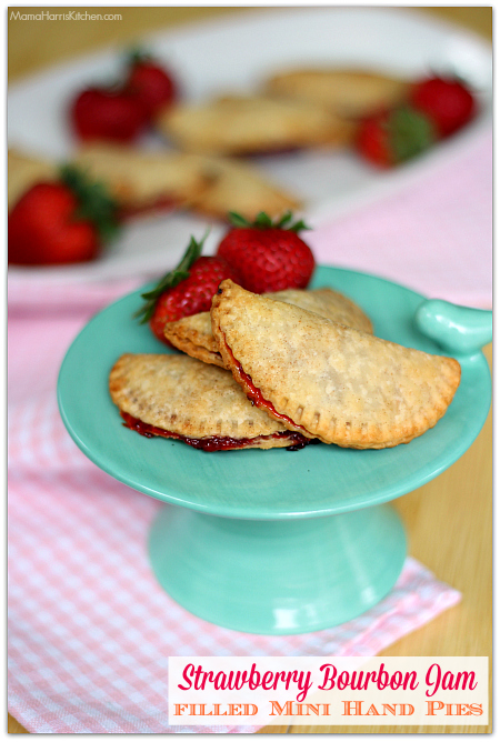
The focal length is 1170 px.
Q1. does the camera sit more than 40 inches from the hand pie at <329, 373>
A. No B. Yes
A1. A

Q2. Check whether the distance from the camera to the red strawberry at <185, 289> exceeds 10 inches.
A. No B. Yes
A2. B

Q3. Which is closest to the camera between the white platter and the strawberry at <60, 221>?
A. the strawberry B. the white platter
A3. A

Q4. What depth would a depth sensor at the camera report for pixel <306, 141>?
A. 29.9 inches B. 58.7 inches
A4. A

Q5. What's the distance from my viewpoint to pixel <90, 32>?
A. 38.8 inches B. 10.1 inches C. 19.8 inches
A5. A

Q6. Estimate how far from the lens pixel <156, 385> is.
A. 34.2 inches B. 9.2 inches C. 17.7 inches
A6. C

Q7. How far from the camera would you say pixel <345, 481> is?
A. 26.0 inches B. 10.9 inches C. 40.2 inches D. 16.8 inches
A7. D

